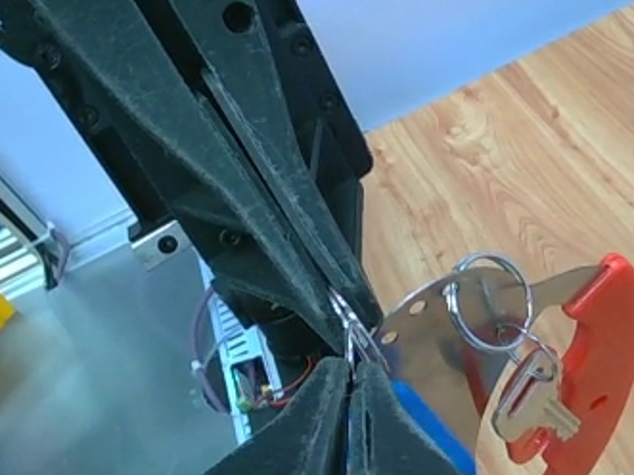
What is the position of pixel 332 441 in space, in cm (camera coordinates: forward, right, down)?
(10.0, 0.2, 2.8)

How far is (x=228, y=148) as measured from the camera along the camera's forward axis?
0.176 meters

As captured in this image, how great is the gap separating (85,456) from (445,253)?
0.363 metres

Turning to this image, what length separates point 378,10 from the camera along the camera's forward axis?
814 mm

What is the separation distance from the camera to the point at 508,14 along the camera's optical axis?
0.850 metres

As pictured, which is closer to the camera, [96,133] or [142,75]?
[142,75]

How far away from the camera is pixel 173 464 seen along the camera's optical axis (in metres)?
0.616

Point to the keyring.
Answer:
[531, 401]

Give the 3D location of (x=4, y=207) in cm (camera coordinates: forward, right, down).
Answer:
(83.0, -33.2, -3.0)

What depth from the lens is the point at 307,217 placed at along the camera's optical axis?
0.544 feet

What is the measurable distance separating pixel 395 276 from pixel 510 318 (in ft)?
1.641

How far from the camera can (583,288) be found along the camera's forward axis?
17.8cm

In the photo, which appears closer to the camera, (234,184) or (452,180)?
(234,184)

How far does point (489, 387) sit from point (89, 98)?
0.422 ft

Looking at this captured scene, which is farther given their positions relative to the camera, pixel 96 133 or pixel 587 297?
pixel 96 133

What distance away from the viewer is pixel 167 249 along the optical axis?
23.4cm

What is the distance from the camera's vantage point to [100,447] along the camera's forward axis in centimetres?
65.9

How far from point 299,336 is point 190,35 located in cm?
45.4
